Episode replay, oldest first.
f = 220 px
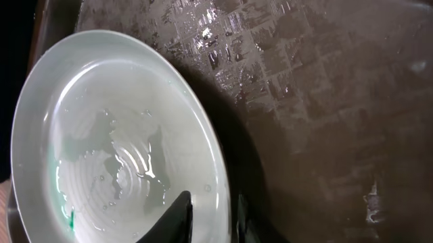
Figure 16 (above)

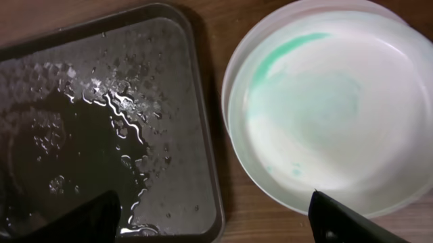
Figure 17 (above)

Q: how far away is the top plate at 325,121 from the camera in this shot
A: 22.5 cm
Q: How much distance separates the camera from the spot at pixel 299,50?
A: 21.7 cm
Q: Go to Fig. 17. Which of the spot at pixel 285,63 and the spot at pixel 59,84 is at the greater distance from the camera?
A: The spot at pixel 59,84
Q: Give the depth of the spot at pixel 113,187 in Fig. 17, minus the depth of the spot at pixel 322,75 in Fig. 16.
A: 19.8 cm
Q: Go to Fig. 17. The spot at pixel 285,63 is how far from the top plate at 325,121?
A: 7.3 cm
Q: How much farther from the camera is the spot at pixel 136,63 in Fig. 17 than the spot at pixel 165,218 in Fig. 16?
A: 20.1 cm
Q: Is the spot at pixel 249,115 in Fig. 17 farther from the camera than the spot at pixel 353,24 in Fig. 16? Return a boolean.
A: True
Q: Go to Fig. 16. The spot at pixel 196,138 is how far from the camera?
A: 11.7 cm
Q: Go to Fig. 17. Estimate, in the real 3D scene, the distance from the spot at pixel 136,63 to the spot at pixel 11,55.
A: 19.2 cm
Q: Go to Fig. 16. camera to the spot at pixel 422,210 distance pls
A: 8.5 cm
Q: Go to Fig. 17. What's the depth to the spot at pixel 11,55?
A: 30.4 cm
